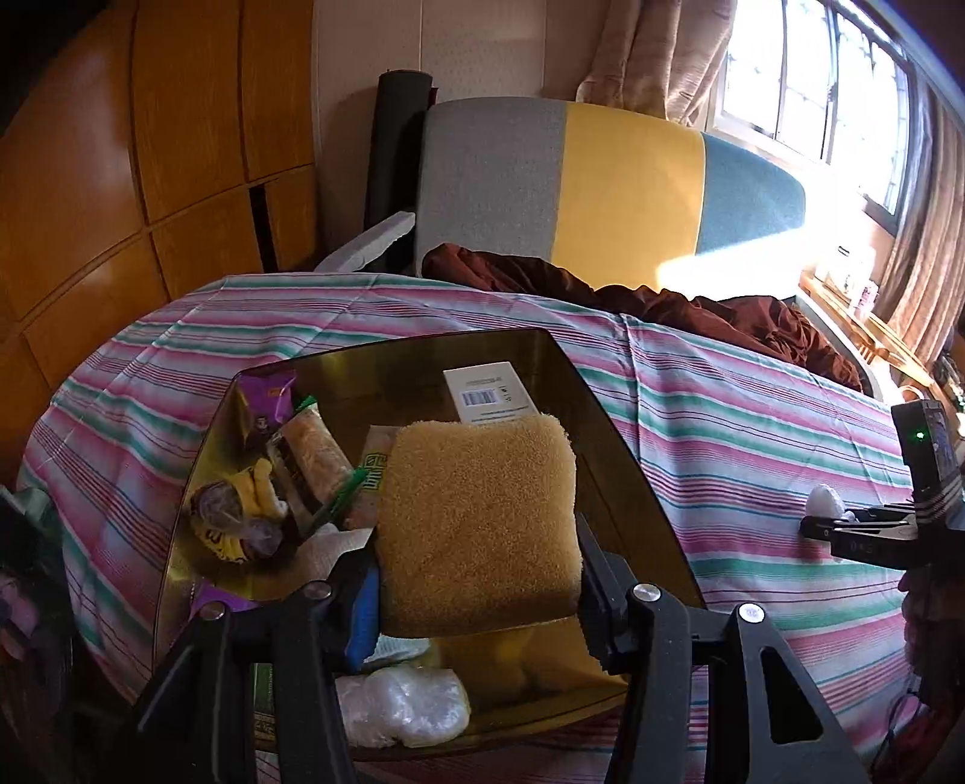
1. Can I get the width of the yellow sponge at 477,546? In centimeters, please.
About 5.2 centimeters.
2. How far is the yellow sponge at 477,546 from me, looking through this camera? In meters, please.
About 0.090 meters.
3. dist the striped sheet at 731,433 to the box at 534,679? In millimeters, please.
About 284 millimeters.
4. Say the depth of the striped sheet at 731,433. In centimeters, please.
About 29.9 centimeters.
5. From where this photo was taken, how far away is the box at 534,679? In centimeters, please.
About 16.4 centimeters.
